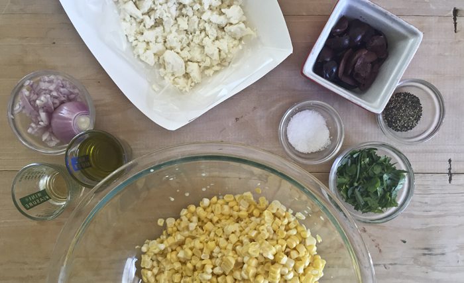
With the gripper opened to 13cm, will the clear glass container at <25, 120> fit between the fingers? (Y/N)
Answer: Y
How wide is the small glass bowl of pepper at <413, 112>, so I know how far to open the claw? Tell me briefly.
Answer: Around 6.4cm across.
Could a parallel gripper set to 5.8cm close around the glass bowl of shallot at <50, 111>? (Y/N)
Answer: N
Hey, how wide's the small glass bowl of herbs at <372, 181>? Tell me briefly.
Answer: Around 7.9cm, I'd say.
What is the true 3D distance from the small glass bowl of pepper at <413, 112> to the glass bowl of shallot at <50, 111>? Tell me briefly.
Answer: It comes to 33.9cm.
